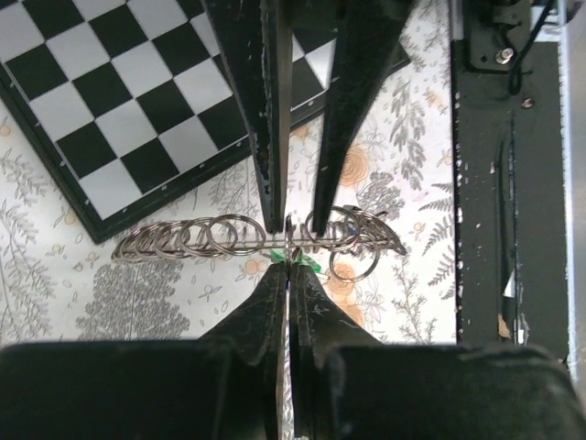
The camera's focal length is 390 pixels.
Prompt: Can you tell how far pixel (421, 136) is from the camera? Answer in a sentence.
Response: The camera is 381 millimetres from pixel (421, 136).

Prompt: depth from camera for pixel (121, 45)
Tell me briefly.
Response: Somewhere near 322 millimetres.

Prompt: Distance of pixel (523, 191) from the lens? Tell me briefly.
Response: Somewhere near 393 millimetres.

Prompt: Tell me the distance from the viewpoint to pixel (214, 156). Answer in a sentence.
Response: The camera is 330 millimetres from pixel (214, 156).

